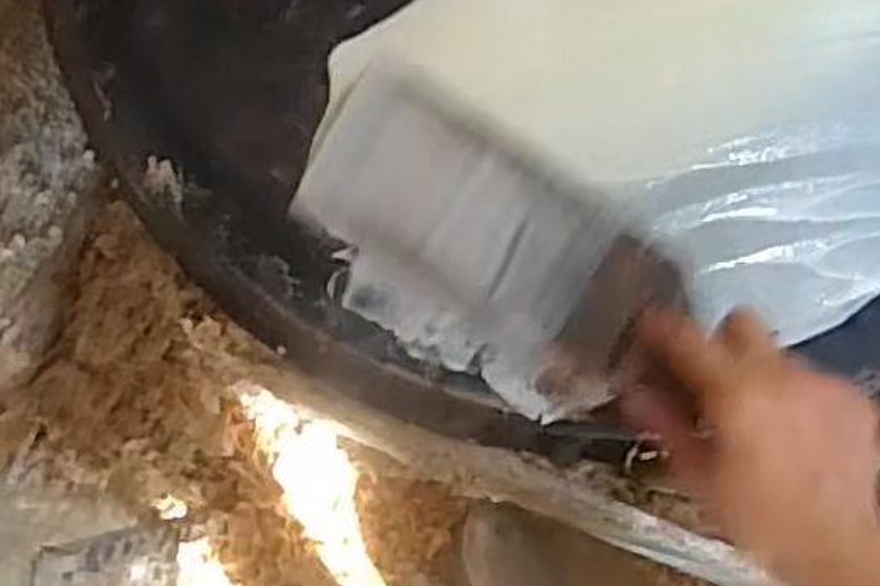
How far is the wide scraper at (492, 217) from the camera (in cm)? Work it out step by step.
Edges: (322, 125), (636, 341)
Real size ≈ 18.8 cm
Size in the image = √((636 - 322)² + (341 - 125)²) = 381 px
Focal length ≈ 1030 px
Distance from the camera = focal length × real size / size in the image = 1030 × 18.8 / 381 = 50.8 cm
